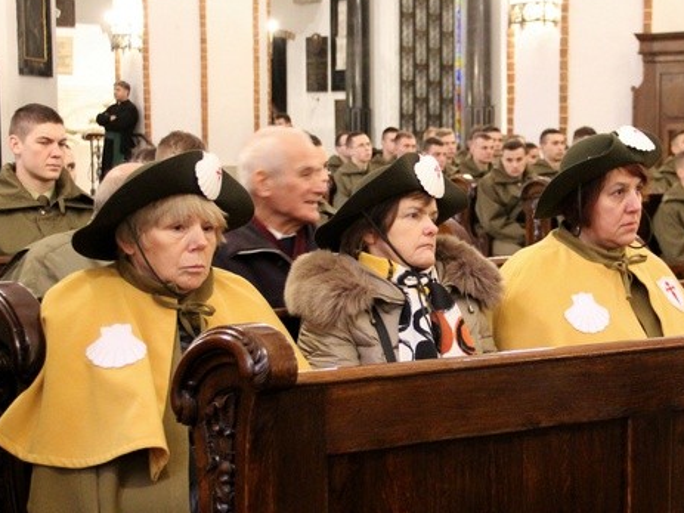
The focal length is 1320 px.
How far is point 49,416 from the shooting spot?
2907mm

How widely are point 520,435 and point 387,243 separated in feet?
3.60

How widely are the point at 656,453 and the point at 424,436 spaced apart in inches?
24.0

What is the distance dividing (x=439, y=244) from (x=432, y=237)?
0.56 feet

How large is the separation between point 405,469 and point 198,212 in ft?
3.17

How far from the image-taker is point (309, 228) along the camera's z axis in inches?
190

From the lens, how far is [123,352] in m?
2.98

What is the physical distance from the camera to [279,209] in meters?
4.70

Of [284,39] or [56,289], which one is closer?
[56,289]

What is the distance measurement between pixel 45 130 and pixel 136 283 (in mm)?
3024

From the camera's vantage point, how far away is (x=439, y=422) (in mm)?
2471

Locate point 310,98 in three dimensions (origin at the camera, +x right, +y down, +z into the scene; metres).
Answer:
(-0.56, -2.86, 23.78)

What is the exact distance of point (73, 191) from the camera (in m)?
6.12

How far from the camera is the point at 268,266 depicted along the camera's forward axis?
4.45 metres

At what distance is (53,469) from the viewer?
2.90m

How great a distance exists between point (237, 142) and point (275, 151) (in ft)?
41.0

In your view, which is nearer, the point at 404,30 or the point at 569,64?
the point at 569,64

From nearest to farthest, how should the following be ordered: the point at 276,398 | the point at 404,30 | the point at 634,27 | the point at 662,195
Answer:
1. the point at 276,398
2. the point at 662,195
3. the point at 634,27
4. the point at 404,30

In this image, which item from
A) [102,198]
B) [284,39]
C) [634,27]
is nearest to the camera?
[102,198]

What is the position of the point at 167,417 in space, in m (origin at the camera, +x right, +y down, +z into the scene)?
(-0.39, 0.36, 2.98)

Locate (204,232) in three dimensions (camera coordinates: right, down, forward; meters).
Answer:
(-0.33, -0.06, 3.18)

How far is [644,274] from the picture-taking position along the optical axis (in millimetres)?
4166

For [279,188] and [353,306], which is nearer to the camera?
[353,306]
